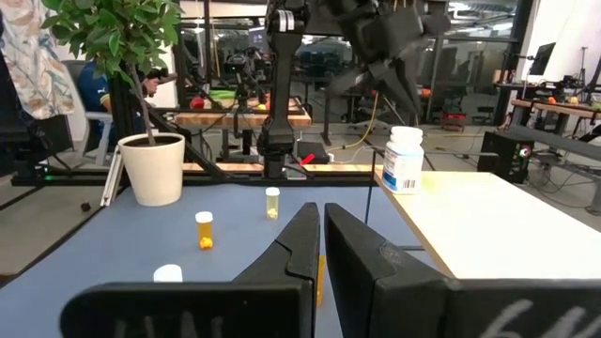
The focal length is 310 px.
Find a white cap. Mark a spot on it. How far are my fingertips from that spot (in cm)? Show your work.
Where the fingertips would meet: pixel (329, 219), depth ≈ 10.9 cm
White cap: pixel (167, 273), depth ≈ 36.5 cm
Forward = object depth − fingertip depth = 36.5 − 10.9 = 25.6 cm
Right of the fingertips ≈ -16.8 cm
Down from the fingertips ≈ 10.9 cm
Straight-line distance = √(forward² + right² + down²) = √(25.6² + (-16.8)² + 10.9²) = 32.5 cm
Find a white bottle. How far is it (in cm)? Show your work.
Pixel: (404, 160)
Edges: (385, 158), (422, 162)
Apparent size = √((422 − 385)² + (162 − 158)²) = 37 px
Physical size ≈ 4.9 cm
Depth = focal length × physical size / apparent size = 310 × 4.9 / 37 = 41.1 cm
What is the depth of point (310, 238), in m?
0.077
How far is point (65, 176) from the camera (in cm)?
77.8
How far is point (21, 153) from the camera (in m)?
0.737
